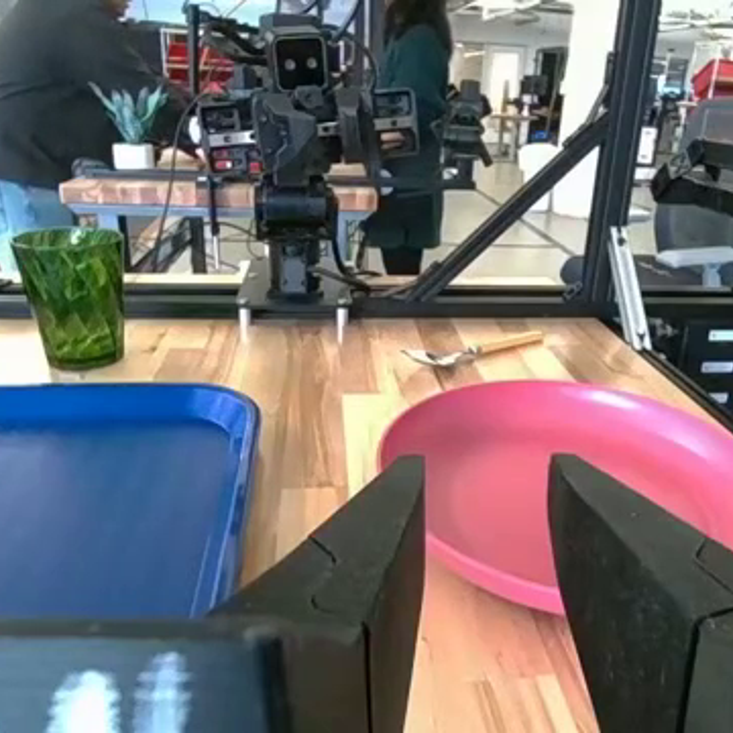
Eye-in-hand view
length the cup at (70, 257) please
[A] 0.034 m
[B] 0.129 m
[C] 0.053 m
[D] 0.082 m
Answer: B
What distance is the cup at (70, 257) from the camera at?
[A] 2.297 m
[B] 4.632 m
[C] 0.565 m
[D] 1.139 m
Answer: C
